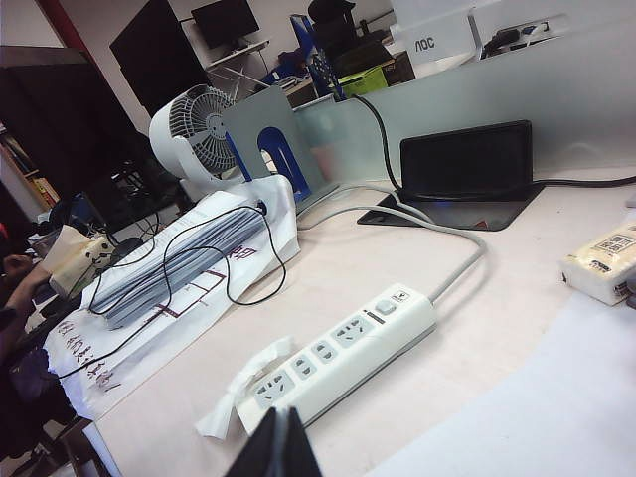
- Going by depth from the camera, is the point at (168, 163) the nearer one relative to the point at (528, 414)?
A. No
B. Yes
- A
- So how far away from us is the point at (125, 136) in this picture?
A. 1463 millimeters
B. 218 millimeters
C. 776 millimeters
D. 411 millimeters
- A
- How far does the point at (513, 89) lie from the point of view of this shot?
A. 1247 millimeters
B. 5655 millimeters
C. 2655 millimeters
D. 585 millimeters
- D
